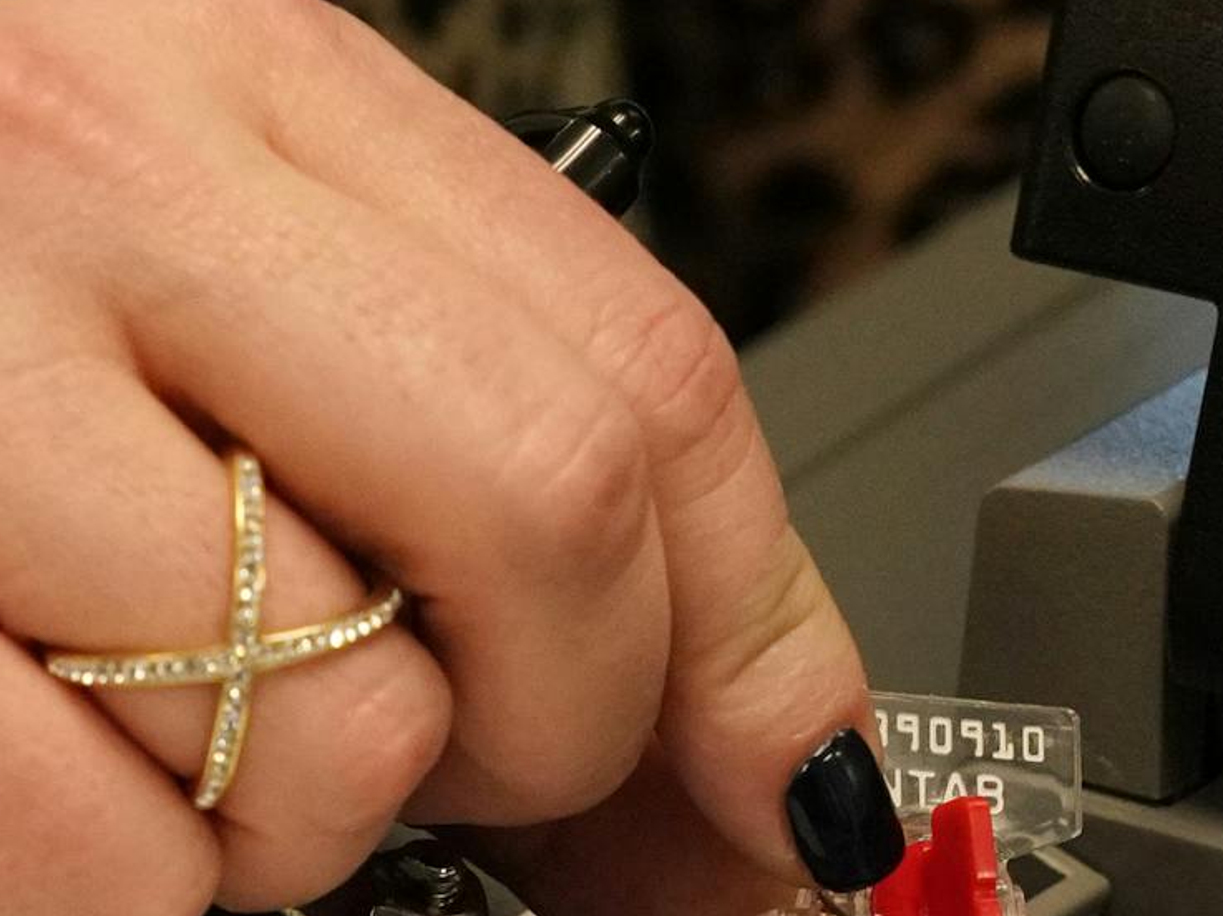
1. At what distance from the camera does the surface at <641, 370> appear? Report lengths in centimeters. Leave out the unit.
30
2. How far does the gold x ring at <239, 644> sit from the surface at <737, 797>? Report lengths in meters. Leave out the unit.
0.04
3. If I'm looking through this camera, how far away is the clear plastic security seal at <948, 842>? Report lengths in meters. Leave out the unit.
0.31
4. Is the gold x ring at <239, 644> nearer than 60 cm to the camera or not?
Yep.
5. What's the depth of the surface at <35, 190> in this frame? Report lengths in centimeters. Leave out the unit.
29
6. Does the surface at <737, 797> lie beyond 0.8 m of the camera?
Nope.
